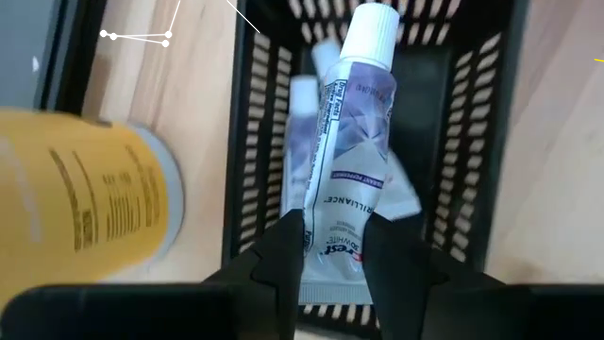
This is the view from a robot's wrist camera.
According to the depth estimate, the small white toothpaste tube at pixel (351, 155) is 10.4 cm from the camera.
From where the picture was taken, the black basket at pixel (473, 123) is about 13.3 cm away.
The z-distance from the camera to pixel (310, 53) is 17.6 cm.
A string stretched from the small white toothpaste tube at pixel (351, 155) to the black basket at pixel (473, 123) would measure 6.7 cm.
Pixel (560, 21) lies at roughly 14.9 cm from the camera.
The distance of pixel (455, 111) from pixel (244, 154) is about 10.6 cm.
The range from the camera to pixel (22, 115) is 14.7 cm.
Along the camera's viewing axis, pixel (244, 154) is 14.8 cm out.
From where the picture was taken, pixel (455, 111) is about 15.1 cm away.
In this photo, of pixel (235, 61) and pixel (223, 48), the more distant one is pixel (223, 48).
